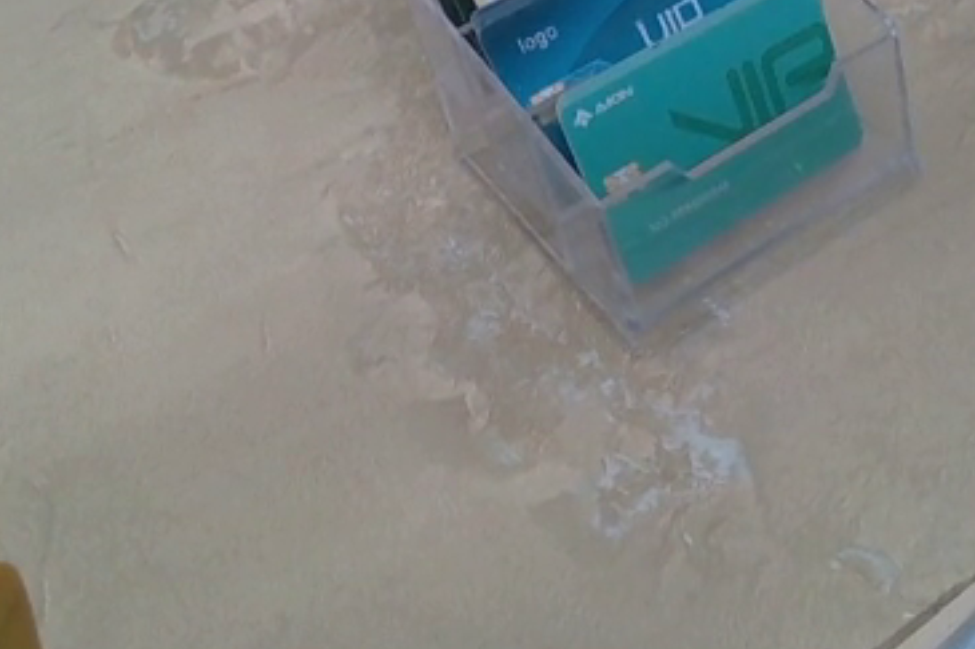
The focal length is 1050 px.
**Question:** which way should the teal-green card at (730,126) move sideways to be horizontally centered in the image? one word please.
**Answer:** left

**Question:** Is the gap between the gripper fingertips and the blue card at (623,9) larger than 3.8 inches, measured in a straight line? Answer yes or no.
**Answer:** Yes

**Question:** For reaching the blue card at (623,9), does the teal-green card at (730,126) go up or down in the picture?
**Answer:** up

